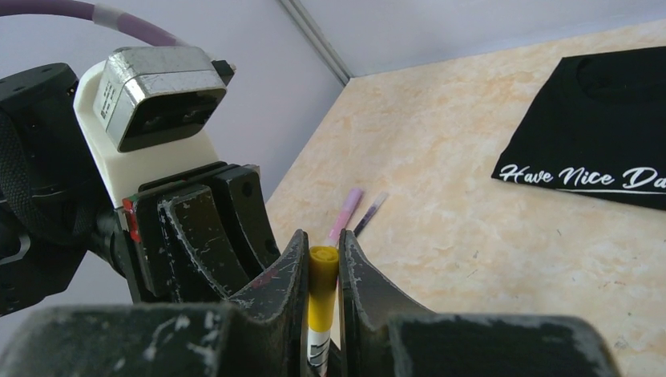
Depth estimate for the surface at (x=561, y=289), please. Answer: 33.8cm
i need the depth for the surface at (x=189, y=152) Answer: 17.8cm
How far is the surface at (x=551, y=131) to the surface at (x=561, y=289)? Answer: 19.4cm
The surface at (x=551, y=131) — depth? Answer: 42.2cm
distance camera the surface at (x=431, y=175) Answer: 53.8cm
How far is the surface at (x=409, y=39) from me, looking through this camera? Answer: 73.4cm
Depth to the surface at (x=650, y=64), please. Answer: 40.0cm
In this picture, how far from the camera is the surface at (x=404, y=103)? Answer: 69.9cm
